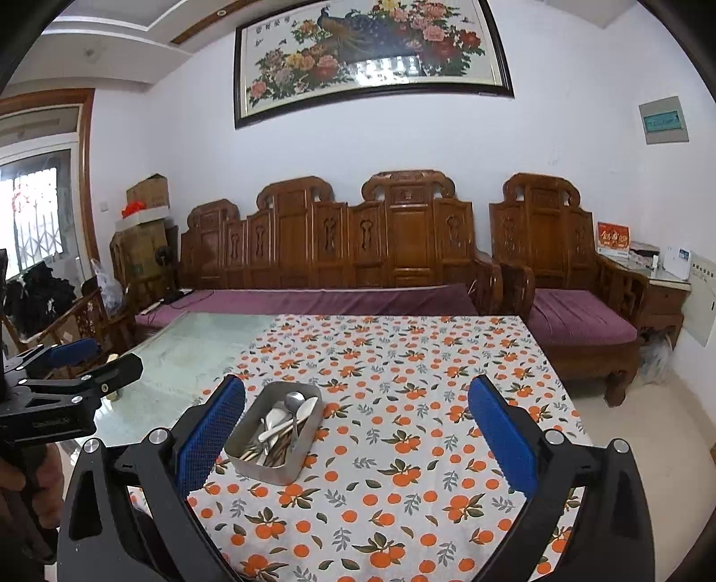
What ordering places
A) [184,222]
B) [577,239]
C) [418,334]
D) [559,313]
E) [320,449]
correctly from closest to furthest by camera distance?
1. [320,449]
2. [418,334]
3. [559,313]
4. [577,239]
5. [184,222]

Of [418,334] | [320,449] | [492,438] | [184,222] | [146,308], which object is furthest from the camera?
[184,222]

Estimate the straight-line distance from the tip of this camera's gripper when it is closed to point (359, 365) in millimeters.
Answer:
547

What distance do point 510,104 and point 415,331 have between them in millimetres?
1464

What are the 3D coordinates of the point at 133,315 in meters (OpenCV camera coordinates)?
(-1.604, 0.095, 1.502)

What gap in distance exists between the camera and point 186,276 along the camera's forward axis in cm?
190.9

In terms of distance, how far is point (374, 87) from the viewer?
1260mm

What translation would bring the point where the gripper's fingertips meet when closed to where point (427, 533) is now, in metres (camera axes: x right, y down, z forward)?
(0.093, 0.271, 0.133)

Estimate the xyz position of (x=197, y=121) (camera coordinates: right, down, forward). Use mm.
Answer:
(-1255, -1428, 1561)

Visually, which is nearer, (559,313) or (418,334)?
(418,334)

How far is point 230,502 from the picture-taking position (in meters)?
0.31

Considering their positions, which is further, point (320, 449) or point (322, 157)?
point (322, 157)

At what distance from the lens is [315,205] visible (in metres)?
1.57

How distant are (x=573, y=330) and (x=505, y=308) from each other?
1.013 feet

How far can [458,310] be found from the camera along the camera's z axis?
118.0 centimetres

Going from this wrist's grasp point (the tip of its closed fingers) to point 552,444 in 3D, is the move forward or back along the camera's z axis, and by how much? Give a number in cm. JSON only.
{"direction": "back", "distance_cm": 7.0}

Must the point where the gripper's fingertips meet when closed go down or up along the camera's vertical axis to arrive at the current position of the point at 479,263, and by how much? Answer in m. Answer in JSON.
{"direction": "up", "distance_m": 0.201}

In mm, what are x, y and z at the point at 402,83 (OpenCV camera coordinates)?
(268, -1271, 1215)

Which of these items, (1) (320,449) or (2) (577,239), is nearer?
(1) (320,449)

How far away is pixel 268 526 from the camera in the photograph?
282 mm

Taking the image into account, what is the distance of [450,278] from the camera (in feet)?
4.69

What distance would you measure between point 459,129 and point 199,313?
1.65 meters

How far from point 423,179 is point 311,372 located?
47.83 inches

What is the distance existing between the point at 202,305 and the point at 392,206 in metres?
1.28

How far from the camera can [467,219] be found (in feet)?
4.50

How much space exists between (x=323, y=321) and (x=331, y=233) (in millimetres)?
804

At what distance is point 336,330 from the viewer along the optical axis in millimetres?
849
